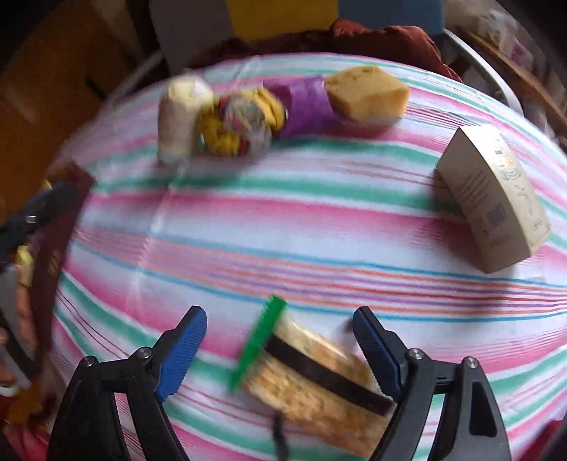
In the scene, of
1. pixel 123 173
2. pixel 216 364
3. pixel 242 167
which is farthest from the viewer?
pixel 123 173

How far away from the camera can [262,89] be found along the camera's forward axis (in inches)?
6.20

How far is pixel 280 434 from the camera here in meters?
0.107

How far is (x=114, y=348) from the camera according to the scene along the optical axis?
14.7cm

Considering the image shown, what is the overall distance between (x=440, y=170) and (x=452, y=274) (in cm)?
8.9

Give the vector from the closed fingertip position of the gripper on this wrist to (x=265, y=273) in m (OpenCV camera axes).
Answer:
(-0.009, -0.019, 0.016)

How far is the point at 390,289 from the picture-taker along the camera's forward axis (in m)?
0.126

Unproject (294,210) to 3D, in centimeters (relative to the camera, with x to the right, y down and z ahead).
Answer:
(1.2, -2.7, 15.7)

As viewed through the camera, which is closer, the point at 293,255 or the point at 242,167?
the point at 293,255

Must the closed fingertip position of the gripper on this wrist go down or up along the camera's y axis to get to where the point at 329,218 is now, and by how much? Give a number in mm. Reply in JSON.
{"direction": "up", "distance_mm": 57}

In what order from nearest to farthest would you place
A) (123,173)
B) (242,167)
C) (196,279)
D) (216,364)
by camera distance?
1. (216,364)
2. (196,279)
3. (242,167)
4. (123,173)

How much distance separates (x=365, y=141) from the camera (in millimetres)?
165

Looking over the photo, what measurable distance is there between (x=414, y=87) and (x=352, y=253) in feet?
0.799

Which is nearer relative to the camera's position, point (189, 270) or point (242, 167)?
point (189, 270)

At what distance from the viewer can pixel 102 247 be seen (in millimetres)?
186

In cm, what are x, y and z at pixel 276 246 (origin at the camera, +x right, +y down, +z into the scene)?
(-0.1, -0.1, 15.0)

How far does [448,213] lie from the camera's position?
0.131m

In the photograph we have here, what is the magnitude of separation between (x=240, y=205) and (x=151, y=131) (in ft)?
0.683

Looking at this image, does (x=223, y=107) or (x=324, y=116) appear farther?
(x=324, y=116)

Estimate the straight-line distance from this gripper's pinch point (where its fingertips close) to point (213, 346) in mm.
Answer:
57

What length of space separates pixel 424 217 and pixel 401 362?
11.6 cm

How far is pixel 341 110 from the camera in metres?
0.170

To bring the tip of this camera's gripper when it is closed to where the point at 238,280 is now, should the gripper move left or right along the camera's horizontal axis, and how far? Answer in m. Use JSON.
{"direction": "left", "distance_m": 0.028}

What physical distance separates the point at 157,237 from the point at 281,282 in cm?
11.7

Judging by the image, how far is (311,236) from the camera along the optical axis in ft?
0.487

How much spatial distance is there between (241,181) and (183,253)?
7.6 cm

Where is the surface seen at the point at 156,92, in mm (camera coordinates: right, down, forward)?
(-237, -300, 293)
